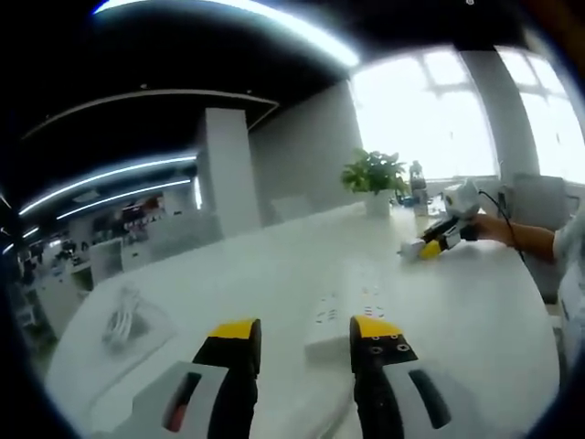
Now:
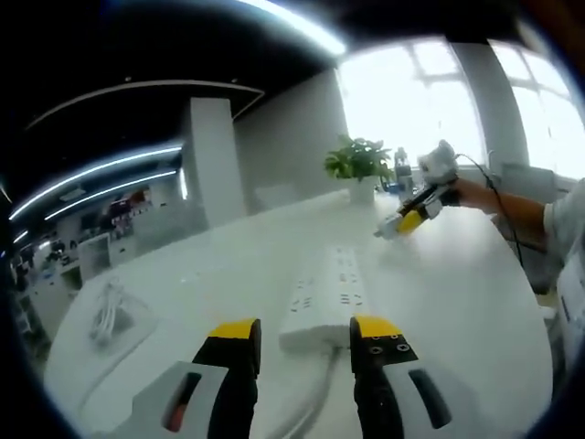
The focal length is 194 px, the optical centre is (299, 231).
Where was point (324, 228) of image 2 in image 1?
[341, 241]
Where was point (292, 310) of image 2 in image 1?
[316, 321]
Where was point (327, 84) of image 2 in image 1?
[340, 96]
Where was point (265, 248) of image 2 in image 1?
[283, 260]
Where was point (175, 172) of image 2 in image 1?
[190, 181]
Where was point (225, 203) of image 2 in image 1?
[239, 213]
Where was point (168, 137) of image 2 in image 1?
[183, 146]
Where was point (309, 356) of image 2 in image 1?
[332, 365]
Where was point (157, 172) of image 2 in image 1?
[172, 180]
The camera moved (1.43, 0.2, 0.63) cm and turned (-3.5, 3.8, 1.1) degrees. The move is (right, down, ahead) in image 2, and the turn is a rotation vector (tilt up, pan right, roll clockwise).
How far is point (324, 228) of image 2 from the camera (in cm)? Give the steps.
In image 1: (341, 241)
Lens distortion: small
With the camera's turn undone = (341, 241) rotated by (3.5, -3.8, -1.1) degrees = (328, 228)
Parallax in x = 328 − 324 = 4 px, too small to triangulate
Depth by eye ≈ 57.8 cm
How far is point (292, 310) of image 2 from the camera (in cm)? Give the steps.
In image 1: (316, 321)
Lens distortion: too large to triangulate
Depth by eye ≈ 18.5 cm
